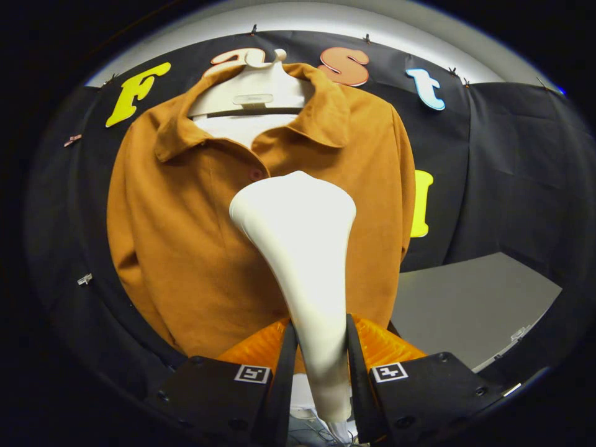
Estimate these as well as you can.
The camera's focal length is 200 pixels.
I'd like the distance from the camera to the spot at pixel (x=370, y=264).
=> Approx. 21.6 cm
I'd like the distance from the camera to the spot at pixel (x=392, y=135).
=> Approx. 19.6 cm
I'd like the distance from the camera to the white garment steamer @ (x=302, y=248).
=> Approx. 11.8 cm
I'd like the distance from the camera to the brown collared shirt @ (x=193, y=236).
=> Approx. 18.8 cm
